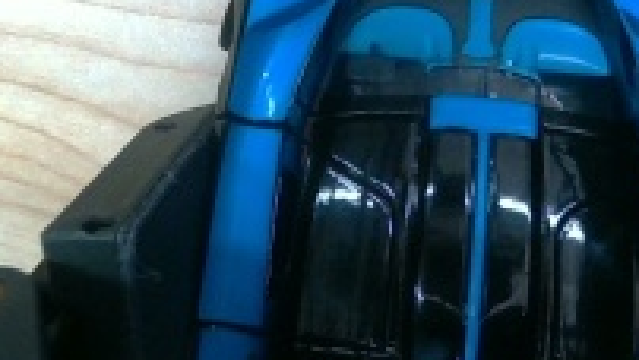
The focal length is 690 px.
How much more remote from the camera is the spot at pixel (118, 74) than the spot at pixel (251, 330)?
About 1.5 inches further away.
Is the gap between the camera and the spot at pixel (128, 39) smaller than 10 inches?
Yes
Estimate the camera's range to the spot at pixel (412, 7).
It's 3.3 inches away.
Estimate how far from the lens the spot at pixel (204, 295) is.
It's 3.1 inches away.
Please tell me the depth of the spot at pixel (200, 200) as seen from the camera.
The depth is 3.2 inches.
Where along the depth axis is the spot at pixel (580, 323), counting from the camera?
Its depth is about 3.0 inches.
